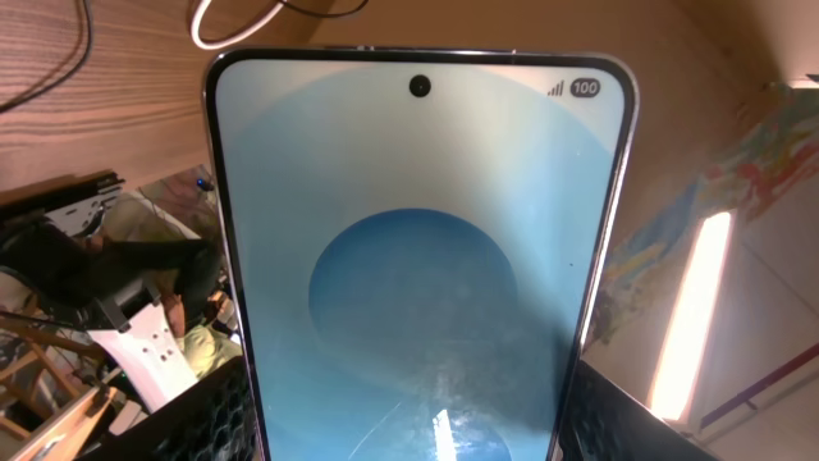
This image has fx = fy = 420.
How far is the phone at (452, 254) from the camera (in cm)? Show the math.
Actual size ≈ 7.0 cm
Opposite edges: (228, 254), (602, 254)
Size in the image = 602 − 228 = 374 px
Depth = focal length × actual size / size in the image = 420 × 7.0 / 374 = 7.9 cm
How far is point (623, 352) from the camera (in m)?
2.21
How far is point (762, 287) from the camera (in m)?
2.03
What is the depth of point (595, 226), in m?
0.07
